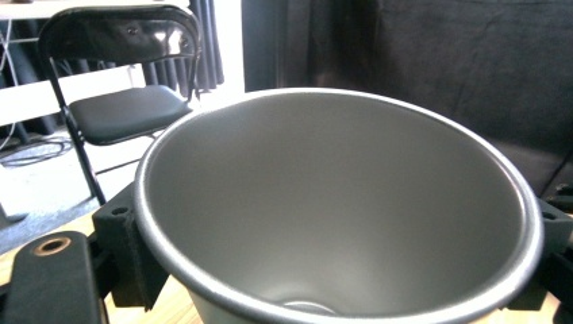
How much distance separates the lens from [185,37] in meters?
0.917

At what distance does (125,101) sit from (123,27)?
0.321 m

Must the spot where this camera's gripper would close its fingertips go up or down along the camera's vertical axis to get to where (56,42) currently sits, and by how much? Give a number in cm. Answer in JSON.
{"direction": "up", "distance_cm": 33.7}

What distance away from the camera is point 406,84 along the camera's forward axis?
3.878ft

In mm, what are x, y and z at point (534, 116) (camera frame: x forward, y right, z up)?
(964, 822, 151)

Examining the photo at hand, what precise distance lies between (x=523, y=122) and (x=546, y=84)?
129mm

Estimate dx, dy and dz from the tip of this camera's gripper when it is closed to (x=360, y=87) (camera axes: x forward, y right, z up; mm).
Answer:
(1220, 325, 350)

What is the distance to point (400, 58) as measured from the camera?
1.164 metres

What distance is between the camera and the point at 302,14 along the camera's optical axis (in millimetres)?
1337

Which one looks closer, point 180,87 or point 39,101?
point 39,101

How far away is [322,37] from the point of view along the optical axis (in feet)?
4.512

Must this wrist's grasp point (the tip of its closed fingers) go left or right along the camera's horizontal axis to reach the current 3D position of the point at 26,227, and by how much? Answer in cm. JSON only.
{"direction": "left", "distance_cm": 104.2}

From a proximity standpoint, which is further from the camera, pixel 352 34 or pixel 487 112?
pixel 352 34

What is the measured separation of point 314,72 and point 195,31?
2.364 ft

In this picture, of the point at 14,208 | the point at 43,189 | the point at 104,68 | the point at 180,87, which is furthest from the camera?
the point at 180,87

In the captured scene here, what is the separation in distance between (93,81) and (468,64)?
5.966ft

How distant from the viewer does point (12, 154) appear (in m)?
1.580

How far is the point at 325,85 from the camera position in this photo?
1.476 metres

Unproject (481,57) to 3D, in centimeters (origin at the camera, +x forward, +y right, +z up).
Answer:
(100.6, 67.4, 36.3)

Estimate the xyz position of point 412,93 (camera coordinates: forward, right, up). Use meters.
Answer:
(1.176, 0.507, 0.276)

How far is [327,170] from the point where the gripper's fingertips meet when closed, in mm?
10

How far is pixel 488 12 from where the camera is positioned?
966mm

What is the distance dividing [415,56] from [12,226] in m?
1.719

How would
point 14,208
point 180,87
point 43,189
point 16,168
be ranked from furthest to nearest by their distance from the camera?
point 180,87
point 16,168
point 43,189
point 14,208

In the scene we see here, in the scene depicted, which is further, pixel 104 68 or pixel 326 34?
pixel 104 68

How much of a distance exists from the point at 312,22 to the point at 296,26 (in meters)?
0.087

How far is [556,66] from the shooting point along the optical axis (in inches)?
35.74
